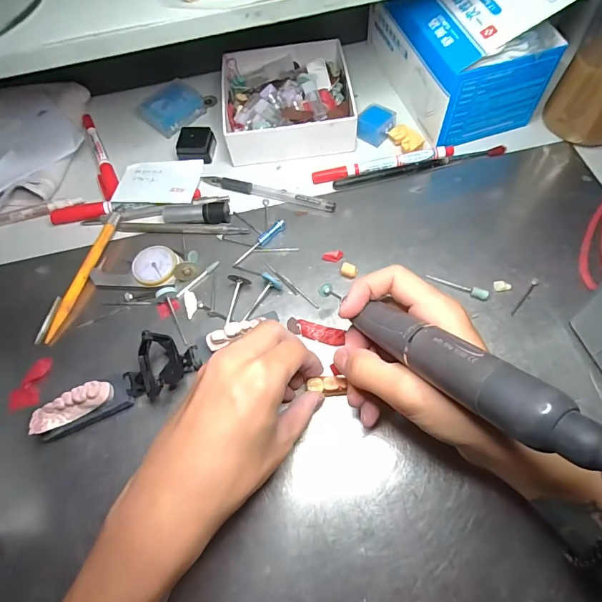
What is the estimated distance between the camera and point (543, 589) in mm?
233

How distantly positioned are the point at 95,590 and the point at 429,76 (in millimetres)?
436

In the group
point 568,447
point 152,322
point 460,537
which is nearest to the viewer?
point 568,447

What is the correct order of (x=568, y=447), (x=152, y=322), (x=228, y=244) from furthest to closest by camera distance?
(x=228, y=244)
(x=152, y=322)
(x=568, y=447)

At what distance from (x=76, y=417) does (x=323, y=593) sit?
0.653 ft

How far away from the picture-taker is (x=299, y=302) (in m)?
0.328

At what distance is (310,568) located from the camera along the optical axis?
0.247 meters

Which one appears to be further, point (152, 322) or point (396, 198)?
point (396, 198)

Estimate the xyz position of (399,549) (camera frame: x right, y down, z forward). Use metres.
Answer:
(0.060, 0.152, 0.247)

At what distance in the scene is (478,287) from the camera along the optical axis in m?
0.319

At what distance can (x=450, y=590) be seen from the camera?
0.237 meters

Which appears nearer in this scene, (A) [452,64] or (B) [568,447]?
(B) [568,447]

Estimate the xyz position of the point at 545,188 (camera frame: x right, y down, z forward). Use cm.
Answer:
(22.3, -10.3, 36.9)

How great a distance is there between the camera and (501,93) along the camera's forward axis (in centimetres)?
35.4

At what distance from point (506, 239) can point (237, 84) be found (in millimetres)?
319

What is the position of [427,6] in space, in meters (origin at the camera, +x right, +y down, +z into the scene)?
(0.113, -0.263, 0.362)

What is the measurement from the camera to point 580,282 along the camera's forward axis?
320 mm

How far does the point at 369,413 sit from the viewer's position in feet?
0.817

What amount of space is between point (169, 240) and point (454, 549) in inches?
12.50

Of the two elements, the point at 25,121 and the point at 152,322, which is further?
the point at 25,121

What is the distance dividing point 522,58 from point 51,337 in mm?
446

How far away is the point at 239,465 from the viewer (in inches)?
7.80

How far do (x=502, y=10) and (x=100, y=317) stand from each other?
1.351ft
